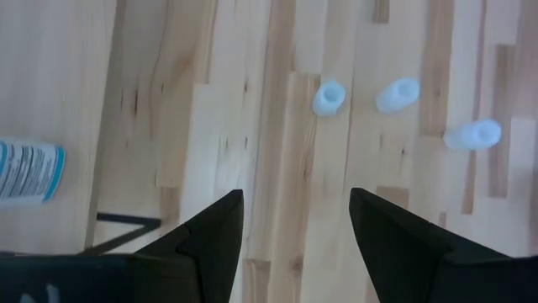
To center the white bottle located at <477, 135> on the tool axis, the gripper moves 23 cm to the right and 3 cm down.
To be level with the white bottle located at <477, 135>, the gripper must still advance 21 cm.
